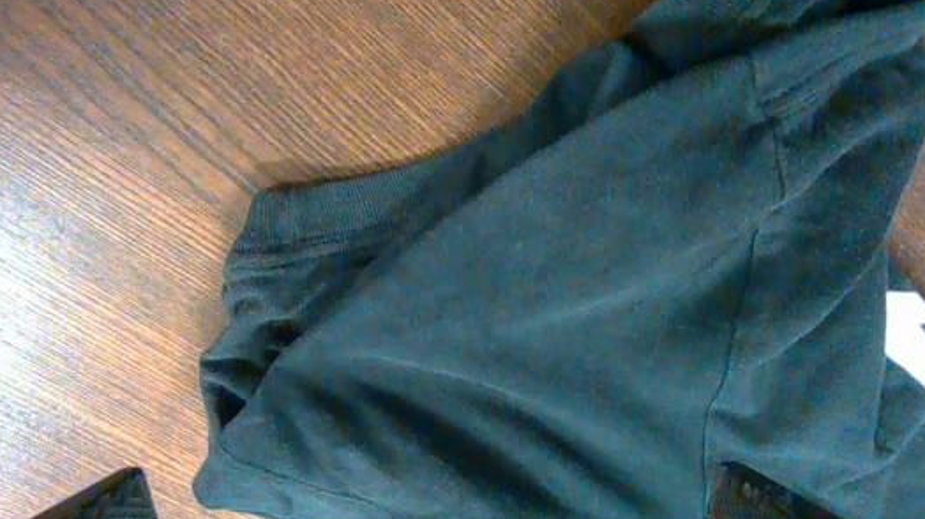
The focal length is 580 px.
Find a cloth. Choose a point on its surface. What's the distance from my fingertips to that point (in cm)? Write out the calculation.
Where the fingertips would meet: pixel (431, 497), depth: about 9.5 cm
Cloth: pixel (558, 316), depth: about 21.0 cm
Ahead = object depth - fingertip depth = 21.0 - 9.5 = 11.5 cm
Right of the fingertips: about 4.5 cm
Down from the fingertips: about -2.6 cm
Distance = sqrt(ahead^2 + right^2 + down^2) = sqrt(11.5^2 + 4.5^2 + (-2.6)^2) = 12.6 cm
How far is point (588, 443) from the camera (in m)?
0.231
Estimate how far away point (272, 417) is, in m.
0.213
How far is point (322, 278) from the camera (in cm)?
20.7
